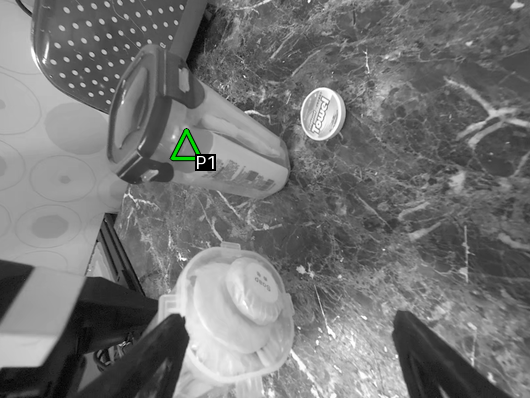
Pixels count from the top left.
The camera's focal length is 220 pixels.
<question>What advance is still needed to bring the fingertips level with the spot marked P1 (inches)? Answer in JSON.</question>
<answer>{"estimate_in": 3.4}</answer>
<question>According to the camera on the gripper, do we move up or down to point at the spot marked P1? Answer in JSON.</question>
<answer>{"estimate": "up"}</answer>
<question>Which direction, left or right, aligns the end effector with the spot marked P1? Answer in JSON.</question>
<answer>{"estimate": "left"}</answer>
